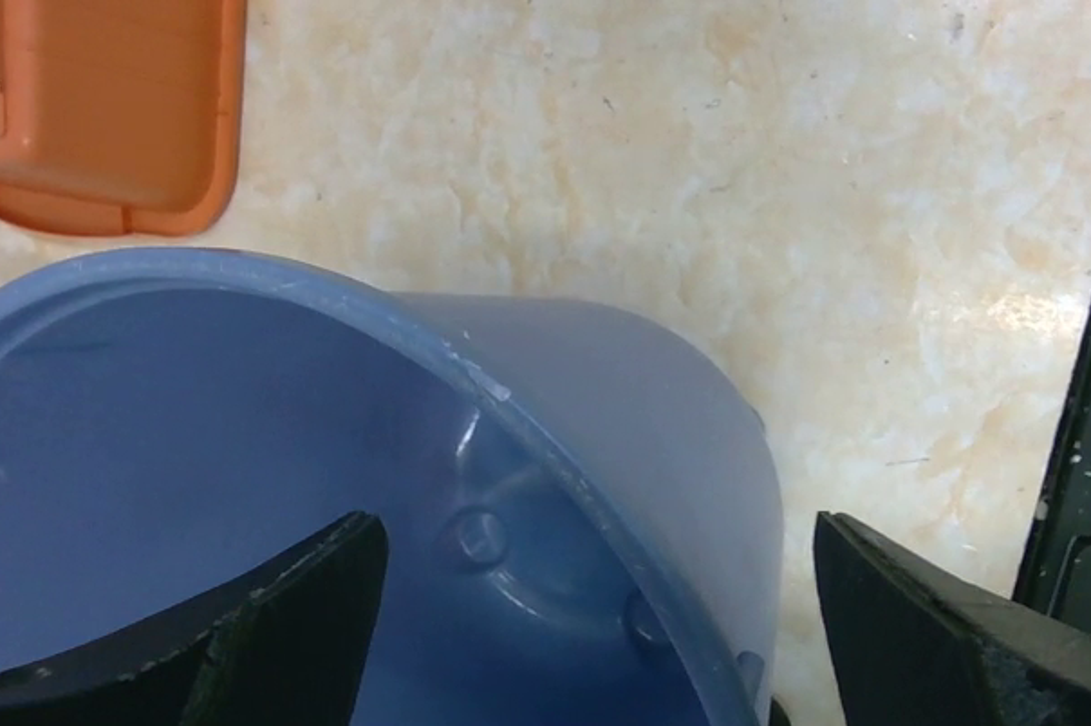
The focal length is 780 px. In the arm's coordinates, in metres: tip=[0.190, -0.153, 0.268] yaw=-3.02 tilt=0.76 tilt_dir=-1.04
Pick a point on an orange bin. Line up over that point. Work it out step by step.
Orange bin: at (55, 107)
Spot straight below the gripper: (779, 382)
Error right in the picture ≈ -0.338 m
Error up in the picture ≈ 0.132 m
Picture right, in the arm's axes = (cos(yaw), sin(yaw)) = (cos(-3.02), sin(-3.02)) = (-0.993, -0.121)
Picture up, in the arm's axes = (-sin(yaw), cos(yaw)) = (0.121, -0.993)
Move = error right × picture right + error up × picture up = -0.338 × (-0.993, -0.121) + 0.132 × (0.121, -0.993) = (0.352, -0.090) m
New position = tip + move = (0.190, -0.153) + (0.352, -0.090) = (0.542, -0.243) m
Distance to move = √(0.352² + (-0.090)²) = 0.363 m
Lined up to begin with (within 0.02 m)? 0.363 ≥ 0.02, so no
